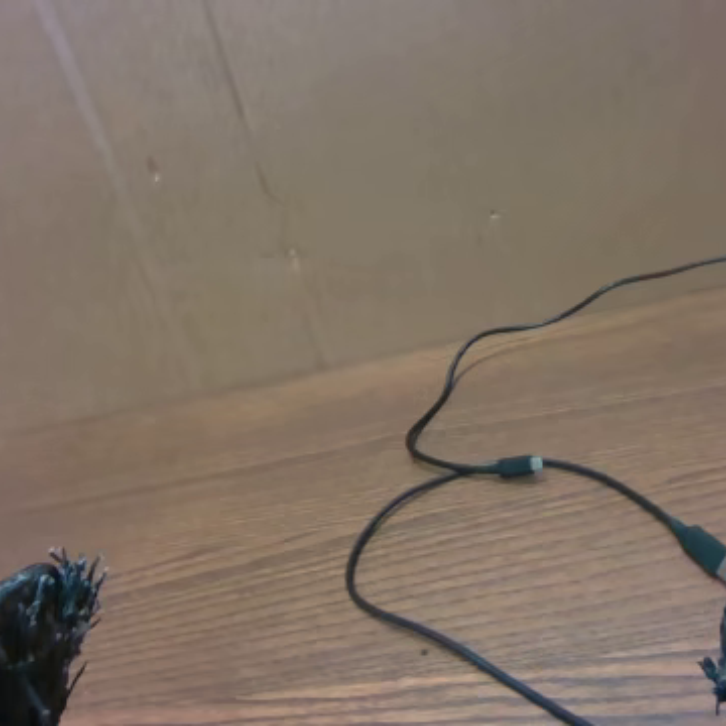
**What lateral offset separates the small connector at pixel (515,466) from the gripper's fingertips?**
right 3 inches

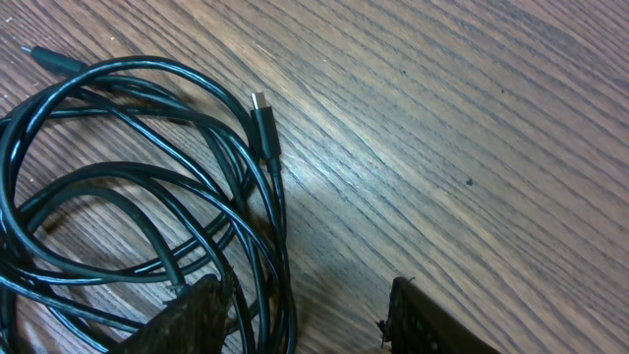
**What lateral offset separates the smooth black connector at pixel (262,116) from the gripper's fingertips?**
left 1 inch

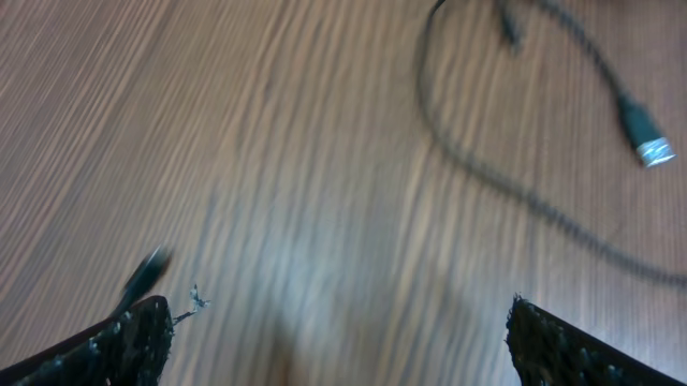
**What lateral offset separates the small connector at pixel (649,144) from the gripper's fingertips?**
right 7 inches

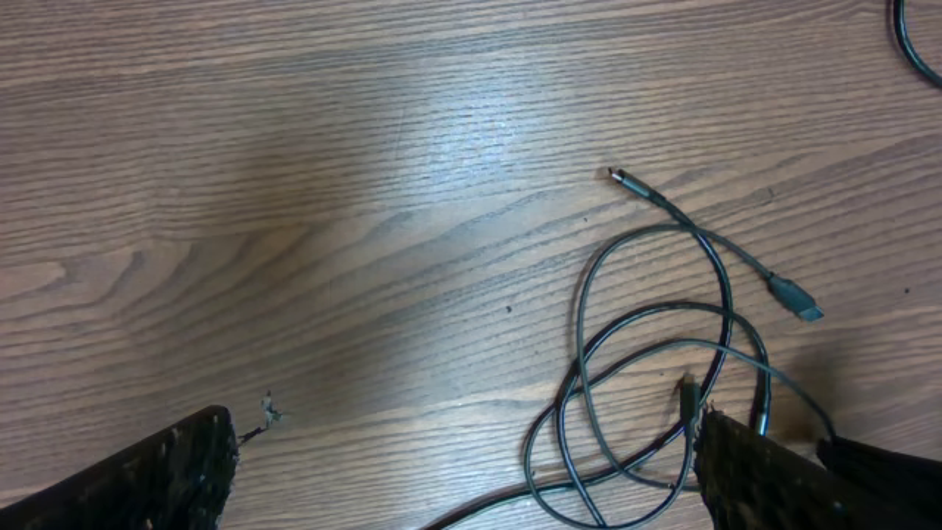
**What lateral offset separates the small connector at pixel (789,293) from the gripper's fingertips?**
right 8 inches

